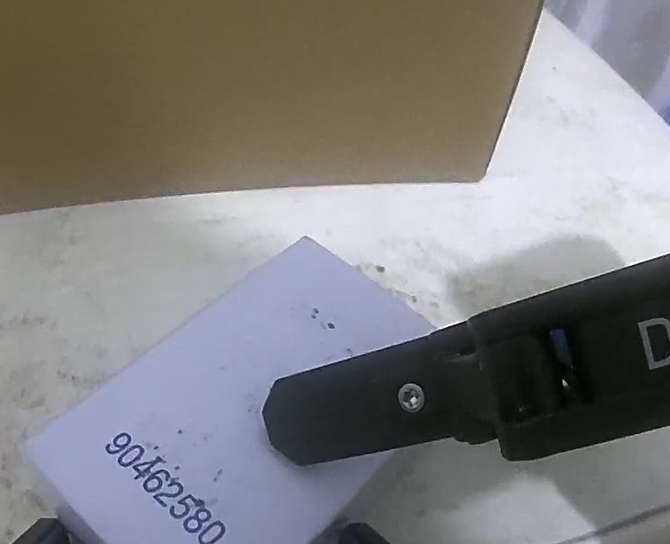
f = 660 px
Which is the more faraway one, the spot at pixel (489, 358) or the spot at pixel (550, 536)? Answer: The spot at pixel (550, 536).
Which is the more faraway one, the spot at pixel (633, 136) or the spot at pixel (0, 124)? Answer: The spot at pixel (633, 136).
Which is the more faraway one, the spot at pixel (54, 413) or the spot at pixel (7, 229)? Answer: The spot at pixel (7, 229).
how far is the spot at pixel (633, 136) from the spot at pixel (54, 413) in real life Answer: About 32.3cm.
distance camera the spot at pixel (26, 18) Answer: About 18.7cm.
